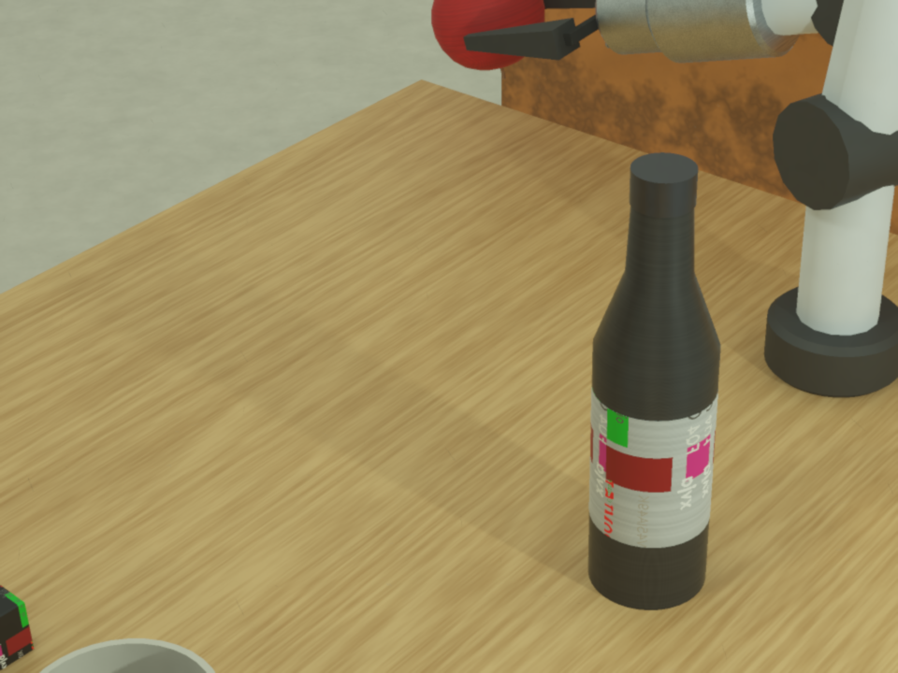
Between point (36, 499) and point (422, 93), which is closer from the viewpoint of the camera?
point (36, 499)

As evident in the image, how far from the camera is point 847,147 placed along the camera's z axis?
0.951 metres

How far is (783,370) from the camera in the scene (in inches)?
41.23

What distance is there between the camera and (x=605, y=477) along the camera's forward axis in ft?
2.817

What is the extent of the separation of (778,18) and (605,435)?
38.8cm

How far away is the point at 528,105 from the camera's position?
1.533 metres

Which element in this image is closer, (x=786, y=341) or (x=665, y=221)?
(x=665, y=221)

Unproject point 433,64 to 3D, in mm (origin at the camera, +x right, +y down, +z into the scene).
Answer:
(-30, -527, 3450)

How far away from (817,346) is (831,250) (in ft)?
0.189

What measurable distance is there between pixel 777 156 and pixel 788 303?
0.341ft

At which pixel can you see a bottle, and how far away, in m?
[654, 403], 0.822 m

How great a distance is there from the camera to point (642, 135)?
1.465 metres

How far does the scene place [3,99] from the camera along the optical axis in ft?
11.031

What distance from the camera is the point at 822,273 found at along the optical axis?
40.05 inches

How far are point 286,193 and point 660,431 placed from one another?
0.516 metres

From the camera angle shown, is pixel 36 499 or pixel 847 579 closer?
pixel 847 579

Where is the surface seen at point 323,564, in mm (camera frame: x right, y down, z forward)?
(-65, 118, 925)

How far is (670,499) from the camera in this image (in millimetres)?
852
